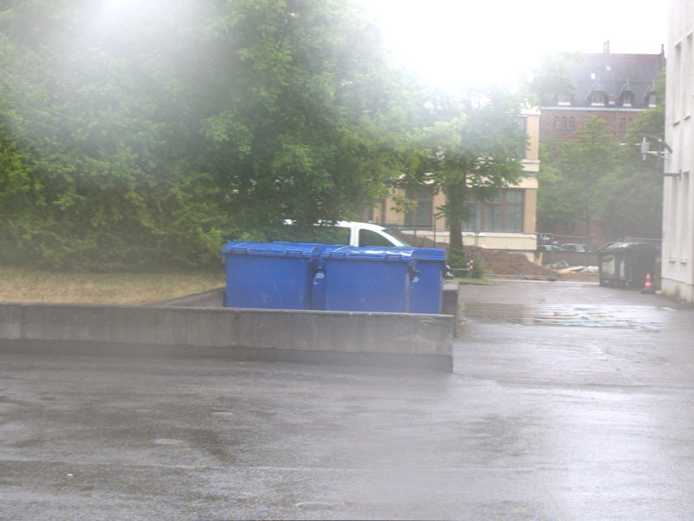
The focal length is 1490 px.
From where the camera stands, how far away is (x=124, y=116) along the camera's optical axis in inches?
902

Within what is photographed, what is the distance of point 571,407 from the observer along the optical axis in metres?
13.3

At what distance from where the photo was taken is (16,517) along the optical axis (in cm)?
780

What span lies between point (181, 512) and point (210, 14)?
15.8m

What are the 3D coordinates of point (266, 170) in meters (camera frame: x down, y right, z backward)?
(-1.52, -1.38, -25.32)

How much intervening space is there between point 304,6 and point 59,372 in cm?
1085

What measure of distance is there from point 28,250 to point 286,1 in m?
6.09

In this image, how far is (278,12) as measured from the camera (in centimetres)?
2290

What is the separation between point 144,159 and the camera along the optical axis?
2268 cm

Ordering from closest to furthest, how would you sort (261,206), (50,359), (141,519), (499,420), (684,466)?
(141,519) < (684,466) < (499,420) < (50,359) < (261,206)

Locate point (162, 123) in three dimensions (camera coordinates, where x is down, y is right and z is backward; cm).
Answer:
(-216, -292, -2350)

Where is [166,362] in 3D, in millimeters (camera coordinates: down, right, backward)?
(1021, -1815, -14945)

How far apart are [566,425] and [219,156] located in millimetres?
13856

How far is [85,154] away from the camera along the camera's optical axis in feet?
76.4

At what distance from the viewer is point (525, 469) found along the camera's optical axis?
981 cm

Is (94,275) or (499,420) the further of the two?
(94,275)

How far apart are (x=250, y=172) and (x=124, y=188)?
270 centimetres

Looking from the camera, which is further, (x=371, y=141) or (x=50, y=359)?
(x=371, y=141)

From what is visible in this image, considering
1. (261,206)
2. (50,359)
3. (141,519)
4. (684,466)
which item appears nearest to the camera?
(141,519)

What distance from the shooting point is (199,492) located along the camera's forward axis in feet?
29.5

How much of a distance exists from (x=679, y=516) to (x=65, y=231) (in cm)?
1684

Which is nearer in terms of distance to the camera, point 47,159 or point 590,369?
point 590,369

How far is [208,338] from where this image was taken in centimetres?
1516
